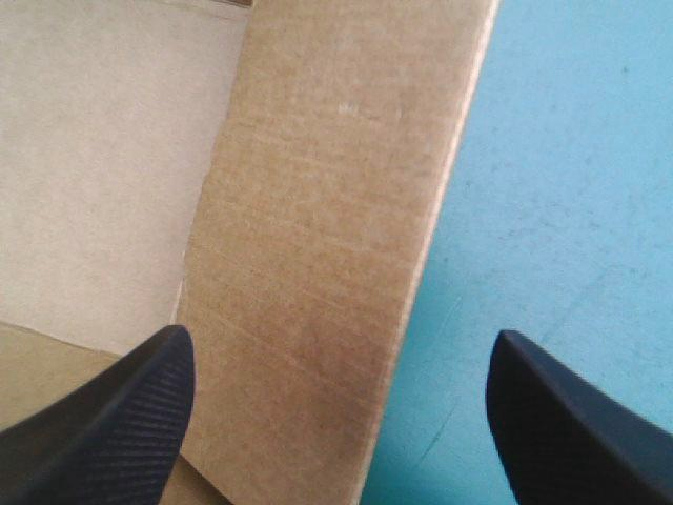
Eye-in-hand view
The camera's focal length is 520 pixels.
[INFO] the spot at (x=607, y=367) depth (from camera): 9 inches
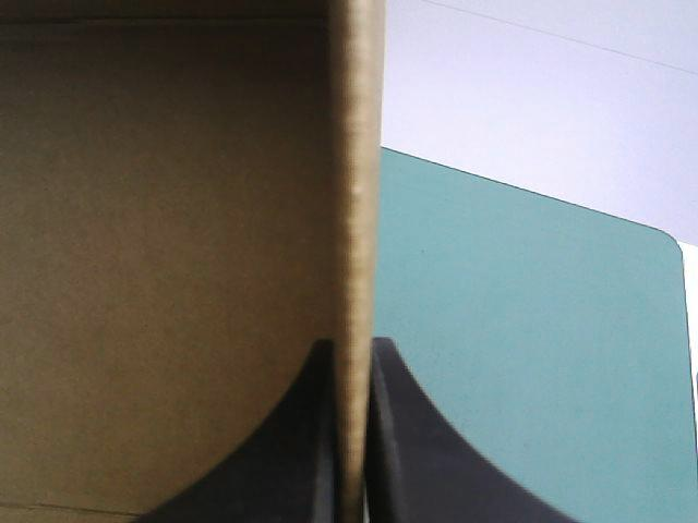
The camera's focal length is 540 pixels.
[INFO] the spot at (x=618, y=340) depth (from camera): 23 inches
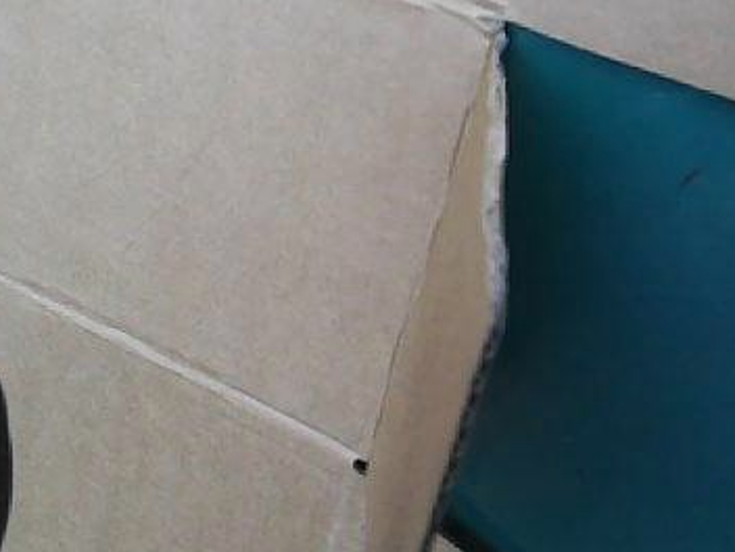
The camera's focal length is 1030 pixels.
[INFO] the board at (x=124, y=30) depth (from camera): 8 inches
